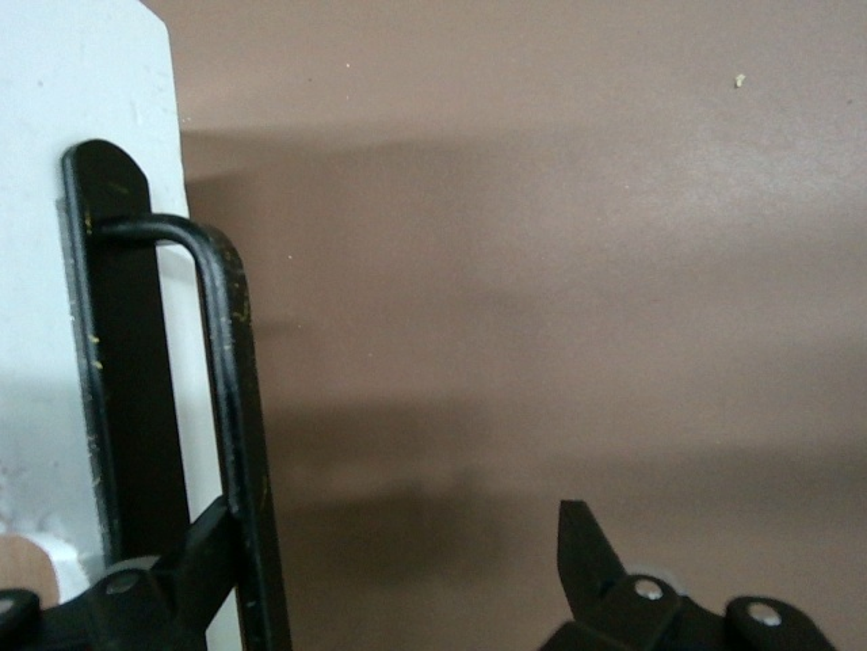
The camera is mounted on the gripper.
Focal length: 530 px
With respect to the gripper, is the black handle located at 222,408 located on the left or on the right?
Left.

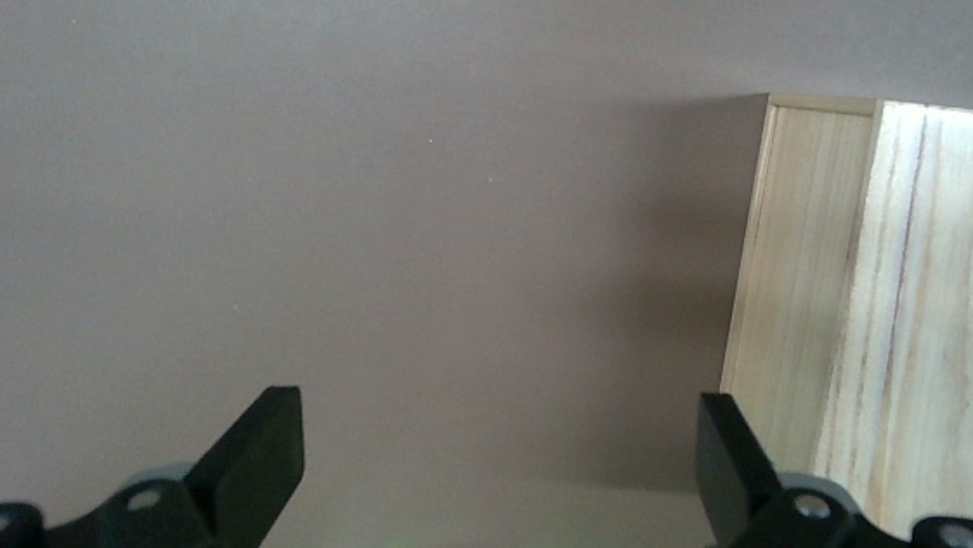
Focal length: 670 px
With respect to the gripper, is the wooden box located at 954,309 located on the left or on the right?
Right.

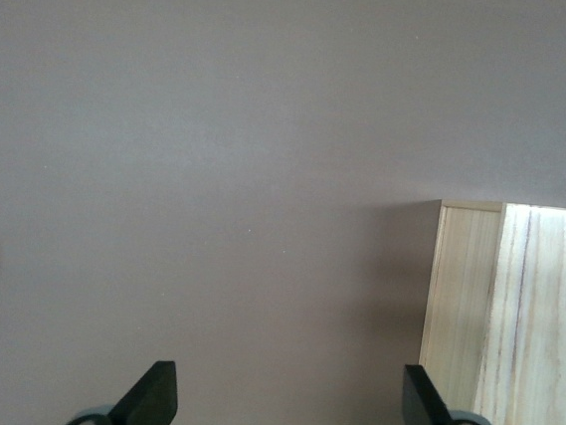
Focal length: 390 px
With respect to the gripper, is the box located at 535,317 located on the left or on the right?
Right.

